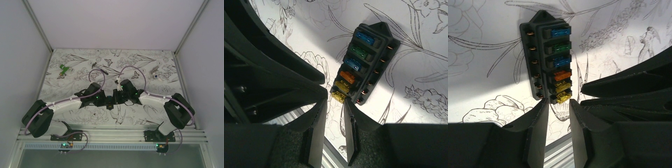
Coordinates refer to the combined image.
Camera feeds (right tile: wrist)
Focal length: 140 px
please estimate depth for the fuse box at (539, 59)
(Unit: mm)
Maybe 140mm.
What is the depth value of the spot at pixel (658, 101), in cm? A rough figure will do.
Around 10cm.
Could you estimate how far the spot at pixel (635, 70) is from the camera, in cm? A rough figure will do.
It's 13cm away.
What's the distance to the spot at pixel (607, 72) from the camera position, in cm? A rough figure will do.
27cm or so.
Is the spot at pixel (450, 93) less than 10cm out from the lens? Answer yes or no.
No.
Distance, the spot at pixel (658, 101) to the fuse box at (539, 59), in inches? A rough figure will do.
4in or so.
